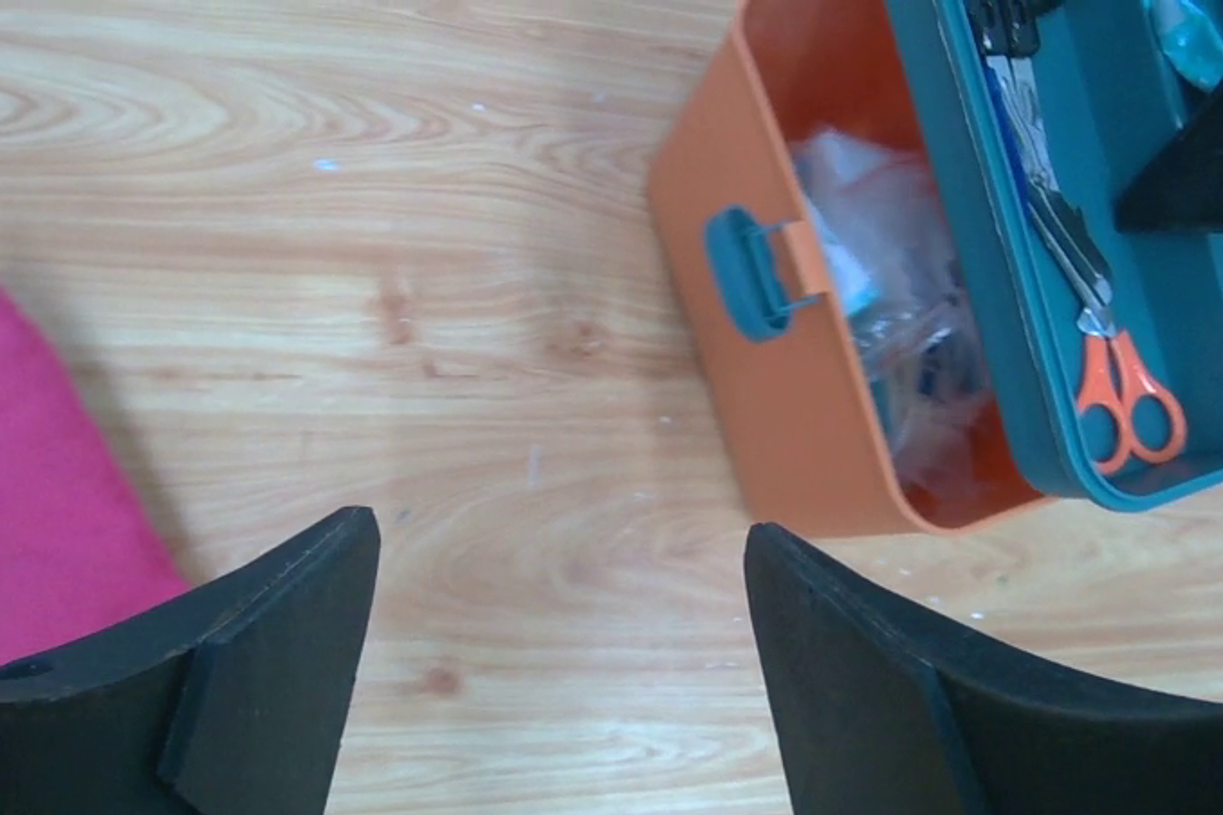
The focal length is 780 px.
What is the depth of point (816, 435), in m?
0.30
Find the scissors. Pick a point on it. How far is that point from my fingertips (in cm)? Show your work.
Where the fingertips would meet: pixel (558, 538), depth: about 14.9 cm
Scissors: pixel (1119, 386), depth: about 25.9 cm
Forward = object depth - fingertip depth = 25.9 - 14.9 = 11.0 cm
Right of the fingertips: about 18.8 cm
Down from the fingertips: about -3.7 cm
Straight-line distance = sqrt(forward^2 + right^2 + down^2) = sqrt(11.0^2 + 18.8^2 + (-3.7)^2) = 22.1 cm
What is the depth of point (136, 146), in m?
0.35
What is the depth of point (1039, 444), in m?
0.24
